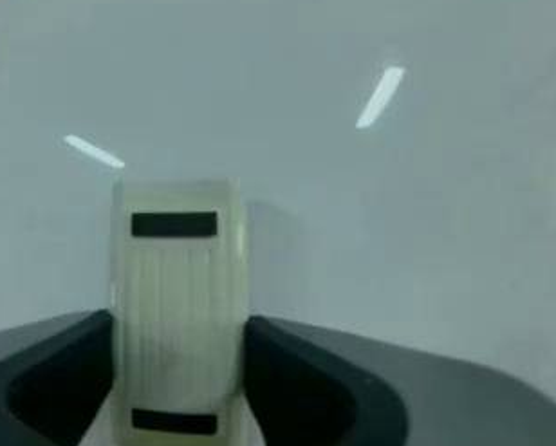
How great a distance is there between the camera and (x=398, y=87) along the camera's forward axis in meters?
0.150

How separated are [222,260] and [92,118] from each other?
13.7cm

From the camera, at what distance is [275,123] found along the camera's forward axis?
145 mm

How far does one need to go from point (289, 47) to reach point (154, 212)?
13.0cm

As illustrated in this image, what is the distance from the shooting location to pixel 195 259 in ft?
0.307

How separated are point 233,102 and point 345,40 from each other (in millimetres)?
81

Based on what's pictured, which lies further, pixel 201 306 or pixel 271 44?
pixel 271 44

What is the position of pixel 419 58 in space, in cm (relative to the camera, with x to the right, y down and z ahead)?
(9.4, -9.3, 15.3)

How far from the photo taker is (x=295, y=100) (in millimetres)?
147

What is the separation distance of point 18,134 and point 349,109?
235mm

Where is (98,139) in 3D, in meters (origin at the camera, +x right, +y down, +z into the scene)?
(-0.111, -0.051, 0.140)

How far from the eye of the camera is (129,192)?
8.7cm

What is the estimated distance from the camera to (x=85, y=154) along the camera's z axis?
13.9 cm

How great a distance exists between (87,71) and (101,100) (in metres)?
0.034

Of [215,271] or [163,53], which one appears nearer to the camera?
[215,271]

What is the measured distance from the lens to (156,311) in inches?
3.53

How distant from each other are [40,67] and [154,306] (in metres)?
0.221

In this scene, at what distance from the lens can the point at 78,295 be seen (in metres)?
0.133

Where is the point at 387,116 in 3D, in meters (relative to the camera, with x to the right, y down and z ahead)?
(0.063, -0.055, 0.148)

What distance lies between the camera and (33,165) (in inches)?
5.35
